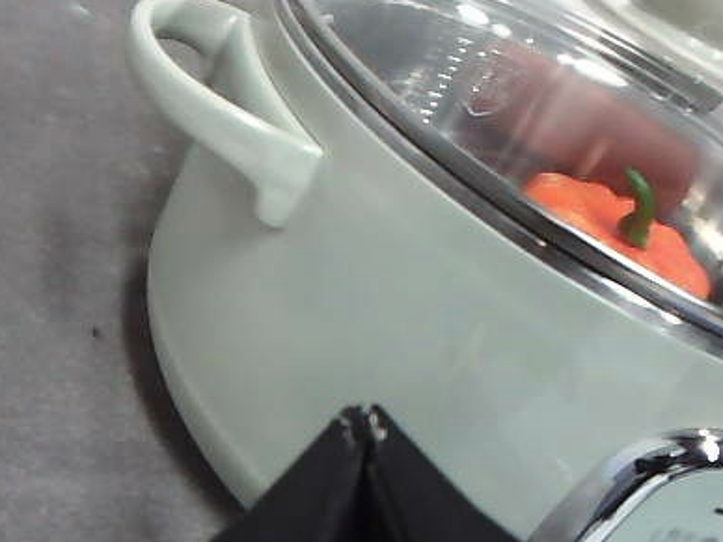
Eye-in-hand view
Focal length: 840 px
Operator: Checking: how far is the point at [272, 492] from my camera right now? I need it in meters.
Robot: 0.100 meters.
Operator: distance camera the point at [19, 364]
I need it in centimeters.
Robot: Around 26.6 centimeters.
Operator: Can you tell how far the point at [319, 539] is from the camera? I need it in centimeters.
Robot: 8.9 centimeters from the camera.
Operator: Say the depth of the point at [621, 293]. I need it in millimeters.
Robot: Roughly 171 millimeters from the viewpoint.
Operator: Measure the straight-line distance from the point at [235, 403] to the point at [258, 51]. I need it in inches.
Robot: About 3.7 inches apart.
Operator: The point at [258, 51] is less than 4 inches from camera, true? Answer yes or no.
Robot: No
